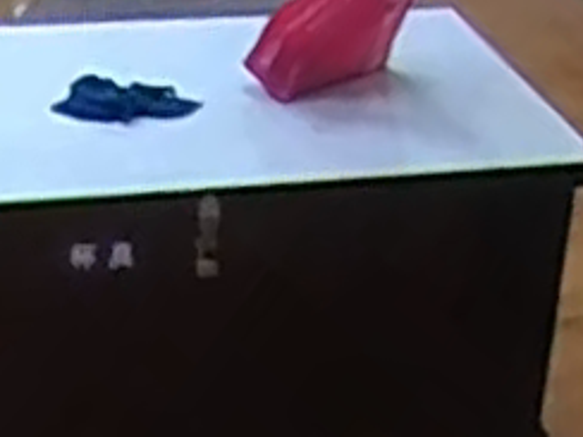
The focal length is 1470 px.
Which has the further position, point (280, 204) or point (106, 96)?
point (106, 96)

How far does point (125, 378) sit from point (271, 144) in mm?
322

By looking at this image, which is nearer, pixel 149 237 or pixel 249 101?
pixel 149 237

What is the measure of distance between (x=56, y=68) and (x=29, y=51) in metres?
0.04

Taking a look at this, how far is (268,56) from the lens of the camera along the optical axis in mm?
1814

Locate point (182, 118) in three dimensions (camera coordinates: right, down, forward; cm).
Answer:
(-12.9, -11.9, 174.0)

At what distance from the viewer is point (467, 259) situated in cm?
163.0

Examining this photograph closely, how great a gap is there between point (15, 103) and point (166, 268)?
300 mm

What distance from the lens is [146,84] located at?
1763 millimetres

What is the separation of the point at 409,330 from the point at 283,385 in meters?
0.16

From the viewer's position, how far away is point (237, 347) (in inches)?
66.50

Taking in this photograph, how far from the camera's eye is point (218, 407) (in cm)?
173.1

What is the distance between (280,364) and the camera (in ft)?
5.61

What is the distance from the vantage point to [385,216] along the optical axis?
156.9cm

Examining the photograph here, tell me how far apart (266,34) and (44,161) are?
0.32 meters

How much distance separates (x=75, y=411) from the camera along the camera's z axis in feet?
5.53

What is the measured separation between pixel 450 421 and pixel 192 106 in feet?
1.62

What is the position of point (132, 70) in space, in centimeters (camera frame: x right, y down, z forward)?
(-19.0, -17.7, 175.8)

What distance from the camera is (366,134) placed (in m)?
1.74

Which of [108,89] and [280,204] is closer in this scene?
[280,204]

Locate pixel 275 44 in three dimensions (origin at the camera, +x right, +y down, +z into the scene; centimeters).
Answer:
(-1.9, -21.4, 180.2)
